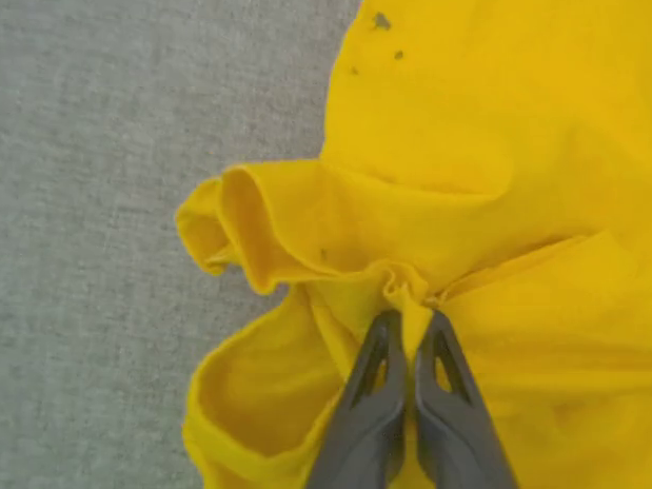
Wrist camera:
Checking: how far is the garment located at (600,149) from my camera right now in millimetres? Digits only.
135
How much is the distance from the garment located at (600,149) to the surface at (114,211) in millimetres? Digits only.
125
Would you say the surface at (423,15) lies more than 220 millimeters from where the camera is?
no
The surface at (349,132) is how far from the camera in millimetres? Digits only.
129
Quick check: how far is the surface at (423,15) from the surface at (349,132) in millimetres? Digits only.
45
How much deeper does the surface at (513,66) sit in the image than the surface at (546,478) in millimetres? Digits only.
22
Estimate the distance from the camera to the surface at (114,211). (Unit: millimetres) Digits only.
131
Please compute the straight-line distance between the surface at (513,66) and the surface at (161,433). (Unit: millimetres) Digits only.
131
